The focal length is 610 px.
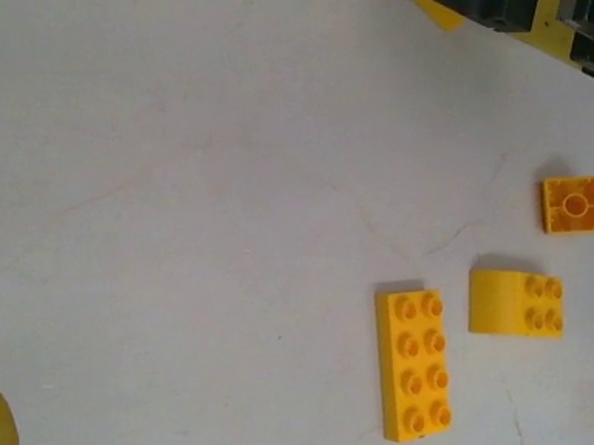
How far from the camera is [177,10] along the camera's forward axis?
23.5cm

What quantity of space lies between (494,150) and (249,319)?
0.174 m

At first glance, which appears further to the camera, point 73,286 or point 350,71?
point 350,71

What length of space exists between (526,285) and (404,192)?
79 mm

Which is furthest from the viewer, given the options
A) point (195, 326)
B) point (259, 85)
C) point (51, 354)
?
point (259, 85)

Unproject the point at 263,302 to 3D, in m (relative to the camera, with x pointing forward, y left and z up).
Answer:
(0.243, 0.013, -0.031)

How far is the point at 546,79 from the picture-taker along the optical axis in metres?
0.366

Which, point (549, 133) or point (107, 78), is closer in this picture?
point (107, 78)

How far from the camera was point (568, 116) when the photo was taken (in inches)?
14.72

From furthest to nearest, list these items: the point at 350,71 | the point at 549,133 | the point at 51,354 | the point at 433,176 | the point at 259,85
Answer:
the point at 549,133 > the point at 433,176 > the point at 350,71 > the point at 259,85 > the point at 51,354

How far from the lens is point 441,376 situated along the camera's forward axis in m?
0.277

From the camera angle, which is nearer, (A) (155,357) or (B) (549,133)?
(A) (155,357)

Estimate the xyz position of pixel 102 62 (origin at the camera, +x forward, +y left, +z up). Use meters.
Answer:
(0.217, 0.070, 0.058)

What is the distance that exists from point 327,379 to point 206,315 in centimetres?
6.2

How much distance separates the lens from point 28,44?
20.4cm

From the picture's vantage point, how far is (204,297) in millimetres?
230

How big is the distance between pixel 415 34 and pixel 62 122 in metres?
0.183

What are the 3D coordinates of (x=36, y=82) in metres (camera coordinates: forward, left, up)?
(0.204, 0.088, 0.047)

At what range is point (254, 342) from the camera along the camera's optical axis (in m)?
0.240

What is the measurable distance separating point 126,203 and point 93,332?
0.046 meters

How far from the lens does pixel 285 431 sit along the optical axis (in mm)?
243

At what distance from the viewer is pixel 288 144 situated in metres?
0.257

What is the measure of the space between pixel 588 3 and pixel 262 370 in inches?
7.04
